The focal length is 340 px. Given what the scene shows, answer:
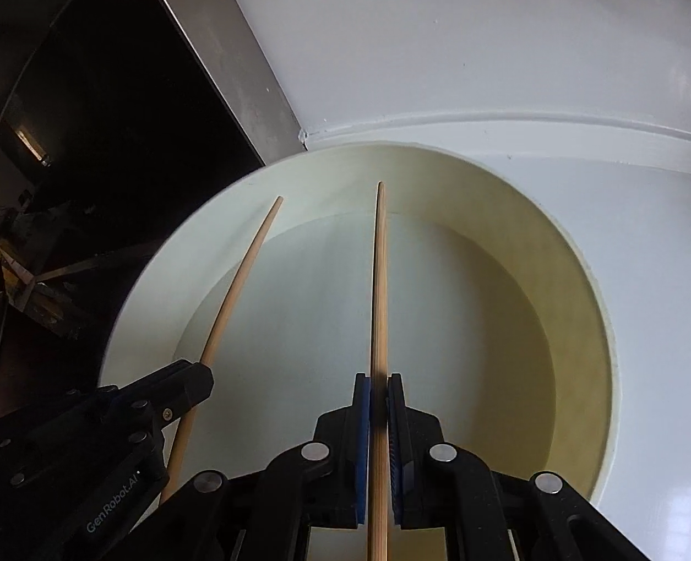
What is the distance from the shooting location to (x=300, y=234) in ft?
0.836

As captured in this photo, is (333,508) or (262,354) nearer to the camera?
(333,508)

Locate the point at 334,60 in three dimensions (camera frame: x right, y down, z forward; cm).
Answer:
(-1.3, -18.7, 24.4)

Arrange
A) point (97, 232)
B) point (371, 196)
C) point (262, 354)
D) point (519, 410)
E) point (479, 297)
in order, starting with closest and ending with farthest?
point (519, 410) < point (479, 297) < point (262, 354) < point (371, 196) < point (97, 232)

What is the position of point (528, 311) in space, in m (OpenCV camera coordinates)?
(0.100, 0.016, 0.167)

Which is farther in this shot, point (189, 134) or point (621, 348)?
point (189, 134)

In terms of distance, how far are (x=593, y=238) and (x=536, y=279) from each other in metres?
0.102

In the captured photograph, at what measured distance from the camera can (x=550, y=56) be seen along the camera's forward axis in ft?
0.619

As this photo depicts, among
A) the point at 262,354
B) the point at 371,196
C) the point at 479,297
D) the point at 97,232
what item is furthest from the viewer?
the point at 97,232

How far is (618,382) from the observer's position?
3.37 inches

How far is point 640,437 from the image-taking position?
0.123 metres

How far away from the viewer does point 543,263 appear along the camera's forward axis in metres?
0.145

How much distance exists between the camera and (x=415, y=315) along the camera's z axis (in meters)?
0.190

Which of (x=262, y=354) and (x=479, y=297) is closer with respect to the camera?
(x=479, y=297)

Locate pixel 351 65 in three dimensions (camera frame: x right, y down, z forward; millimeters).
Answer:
(1, -183, 246)

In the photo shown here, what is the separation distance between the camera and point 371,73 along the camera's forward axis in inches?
9.83

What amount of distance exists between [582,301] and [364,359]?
0.388 ft

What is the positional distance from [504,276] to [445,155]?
0.078 meters

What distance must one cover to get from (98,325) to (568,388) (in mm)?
432

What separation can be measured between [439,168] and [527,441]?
0.508 ft

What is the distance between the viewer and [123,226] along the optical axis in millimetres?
359

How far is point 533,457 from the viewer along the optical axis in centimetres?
12.6

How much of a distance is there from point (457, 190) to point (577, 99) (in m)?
0.171
